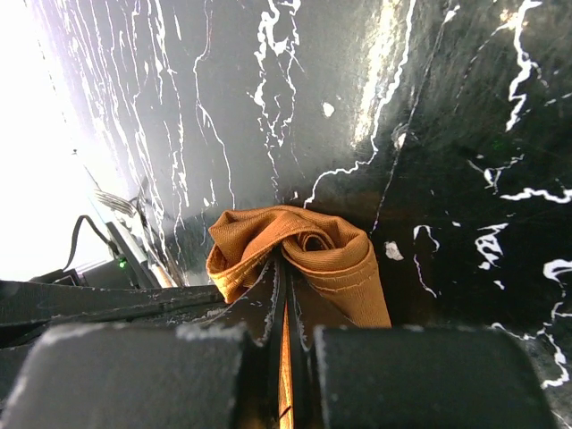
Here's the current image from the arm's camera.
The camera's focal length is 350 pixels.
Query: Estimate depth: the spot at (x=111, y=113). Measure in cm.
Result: It's roughly 32.1 cm from the lens.
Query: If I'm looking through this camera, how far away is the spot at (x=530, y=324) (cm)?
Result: About 8.3 cm.
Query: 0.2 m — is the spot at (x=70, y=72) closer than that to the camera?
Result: nope
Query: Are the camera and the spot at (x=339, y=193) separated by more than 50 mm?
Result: yep
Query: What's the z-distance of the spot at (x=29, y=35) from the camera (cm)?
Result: Its depth is about 51.4 cm.
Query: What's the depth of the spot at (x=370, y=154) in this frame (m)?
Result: Its depth is about 0.103 m.
